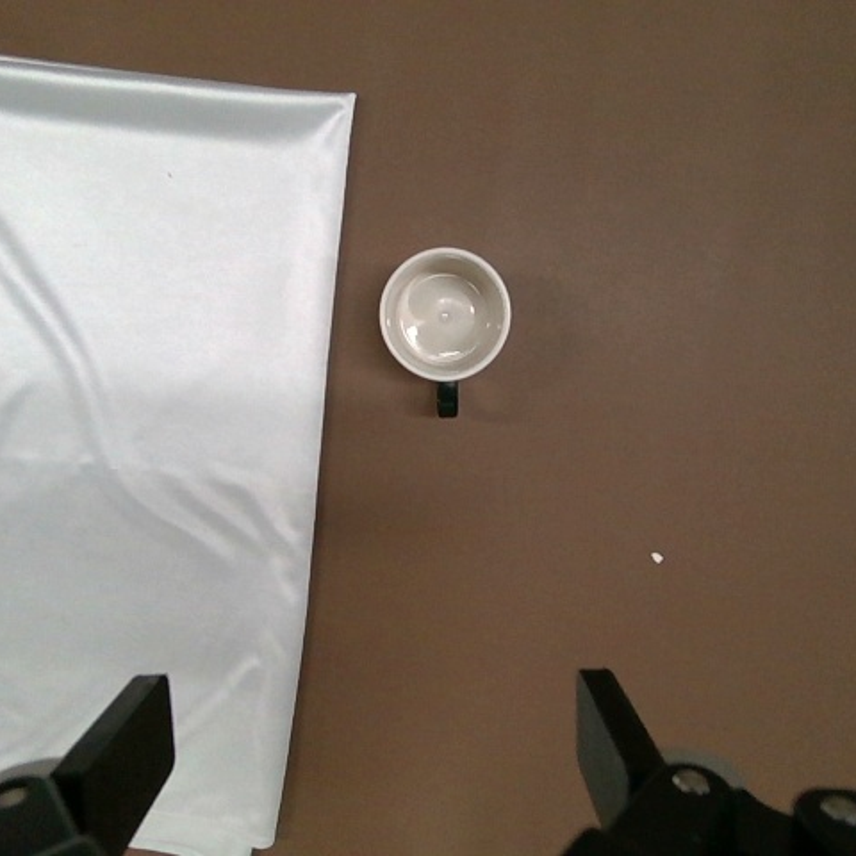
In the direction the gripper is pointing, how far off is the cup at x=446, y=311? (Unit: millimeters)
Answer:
~433 millimeters
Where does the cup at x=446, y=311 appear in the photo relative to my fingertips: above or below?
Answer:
above
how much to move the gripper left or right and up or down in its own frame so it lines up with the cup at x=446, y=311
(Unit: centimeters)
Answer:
right: 3.6 centimeters, up: 11.1 centimeters
